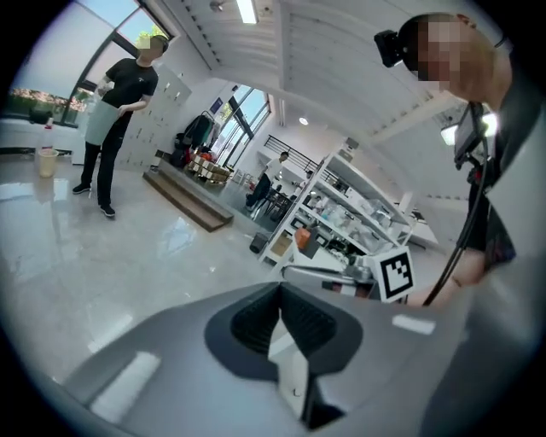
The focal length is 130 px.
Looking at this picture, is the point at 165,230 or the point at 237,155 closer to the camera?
the point at 165,230

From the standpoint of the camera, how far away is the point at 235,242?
188.6cm

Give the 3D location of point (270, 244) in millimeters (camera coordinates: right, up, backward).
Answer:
(-100, -381, -1821)

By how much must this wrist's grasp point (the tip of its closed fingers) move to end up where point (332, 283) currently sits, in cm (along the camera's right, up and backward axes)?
(6.6, -3.5, -4.4)

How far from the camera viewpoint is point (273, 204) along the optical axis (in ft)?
12.22

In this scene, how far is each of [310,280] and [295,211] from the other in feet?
5.08

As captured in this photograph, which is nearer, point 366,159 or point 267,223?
point 267,223

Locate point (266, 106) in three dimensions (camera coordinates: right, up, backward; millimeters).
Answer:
(-530, 5733, -5333)

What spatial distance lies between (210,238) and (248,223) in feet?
2.77

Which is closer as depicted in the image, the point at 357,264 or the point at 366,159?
the point at 357,264

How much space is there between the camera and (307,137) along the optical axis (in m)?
6.82

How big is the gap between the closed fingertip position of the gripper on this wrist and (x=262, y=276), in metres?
1.61

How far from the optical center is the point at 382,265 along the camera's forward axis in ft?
0.43

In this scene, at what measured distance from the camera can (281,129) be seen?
7035 mm

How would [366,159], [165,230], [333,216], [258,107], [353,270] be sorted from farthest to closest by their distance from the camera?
[366,159]
[258,107]
[333,216]
[165,230]
[353,270]

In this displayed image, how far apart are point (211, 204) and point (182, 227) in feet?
2.49

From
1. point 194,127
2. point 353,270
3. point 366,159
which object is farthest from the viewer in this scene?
point 366,159

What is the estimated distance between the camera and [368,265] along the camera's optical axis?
0.488 feet

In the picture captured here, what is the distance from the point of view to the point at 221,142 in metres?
4.48

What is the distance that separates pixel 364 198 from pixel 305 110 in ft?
6.71

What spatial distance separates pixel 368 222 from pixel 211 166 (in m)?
3.27

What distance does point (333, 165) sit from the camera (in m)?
1.89

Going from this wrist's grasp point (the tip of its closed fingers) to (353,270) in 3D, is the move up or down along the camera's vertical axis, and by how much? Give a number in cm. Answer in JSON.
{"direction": "down", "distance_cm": 2.6}

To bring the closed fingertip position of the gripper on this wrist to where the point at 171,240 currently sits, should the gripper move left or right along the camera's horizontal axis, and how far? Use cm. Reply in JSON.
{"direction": "left", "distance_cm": 111.0}

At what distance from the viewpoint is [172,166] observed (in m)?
2.29

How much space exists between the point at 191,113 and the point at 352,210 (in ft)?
13.37

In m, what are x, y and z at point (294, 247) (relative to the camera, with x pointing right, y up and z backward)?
(0.108, -0.181, -0.762)
